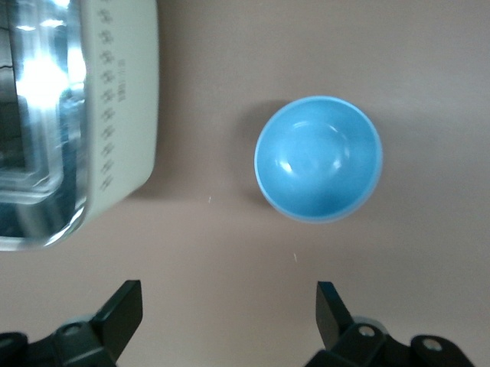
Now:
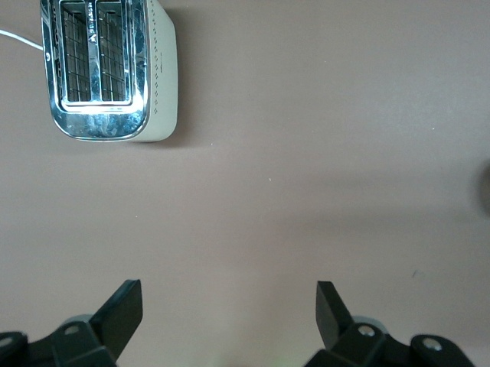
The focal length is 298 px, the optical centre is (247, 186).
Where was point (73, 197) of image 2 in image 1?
out of view
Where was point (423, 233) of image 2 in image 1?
out of view
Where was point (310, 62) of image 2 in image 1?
[387, 83]
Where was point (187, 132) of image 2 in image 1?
[170, 180]
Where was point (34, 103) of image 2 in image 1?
out of view
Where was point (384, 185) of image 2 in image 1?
[466, 280]
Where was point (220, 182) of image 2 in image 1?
[219, 258]
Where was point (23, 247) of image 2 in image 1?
out of view
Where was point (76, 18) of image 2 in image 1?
out of view
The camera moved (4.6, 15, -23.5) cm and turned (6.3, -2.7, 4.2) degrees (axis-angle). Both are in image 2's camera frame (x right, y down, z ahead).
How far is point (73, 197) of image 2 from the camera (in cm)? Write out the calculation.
In image 1: out of view, so can't triangulate
Estimated depth ≈ 63.7 cm
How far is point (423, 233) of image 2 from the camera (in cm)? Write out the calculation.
In image 1: out of view, so can't triangulate
Estimated depth ≈ 61.7 cm
